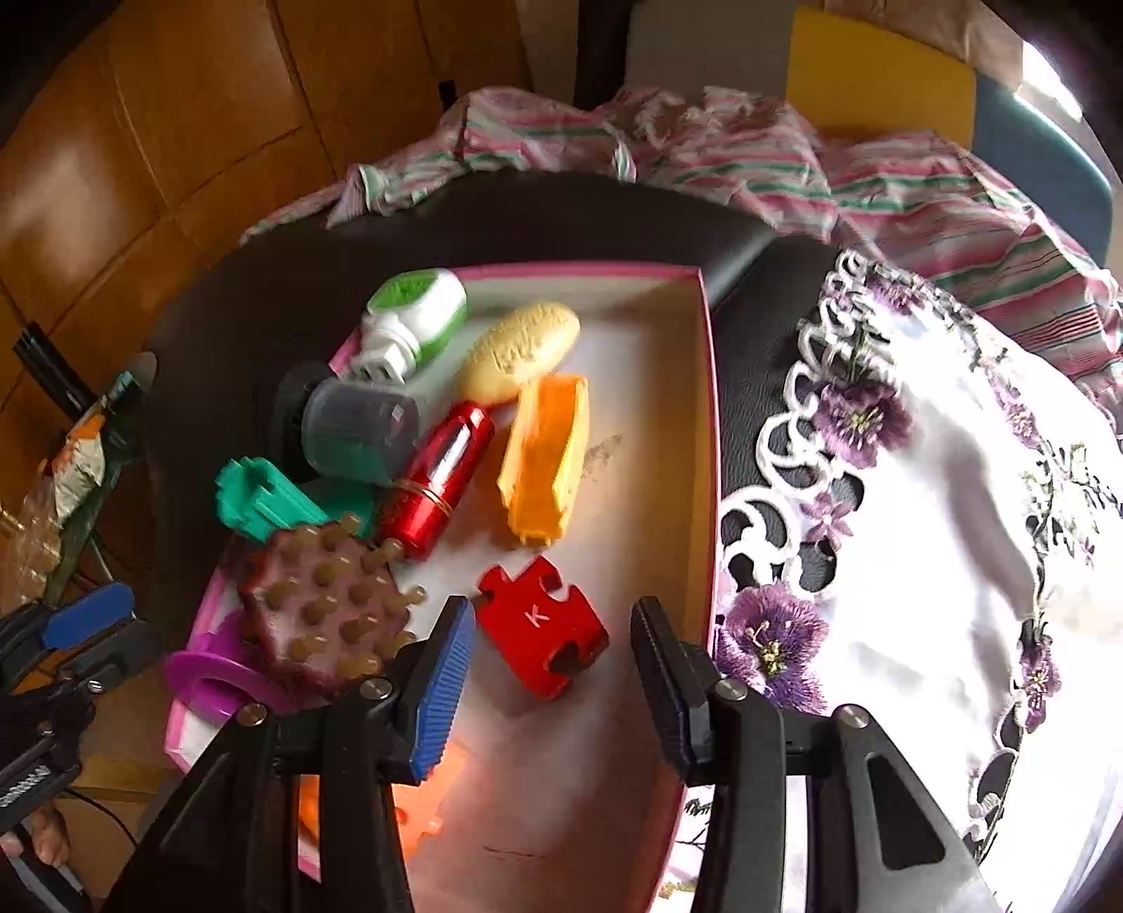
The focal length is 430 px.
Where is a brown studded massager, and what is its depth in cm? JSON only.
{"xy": [323, 619], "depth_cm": 12.0}
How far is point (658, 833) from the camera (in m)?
0.097
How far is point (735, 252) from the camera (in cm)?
28.5
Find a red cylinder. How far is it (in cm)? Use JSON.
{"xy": [441, 478], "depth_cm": 16.4}
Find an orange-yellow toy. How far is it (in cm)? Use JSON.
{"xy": [548, 457], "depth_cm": 16.5}
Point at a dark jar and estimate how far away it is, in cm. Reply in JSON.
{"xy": [358, 428], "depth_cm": 16.0}
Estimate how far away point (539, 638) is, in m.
0.133
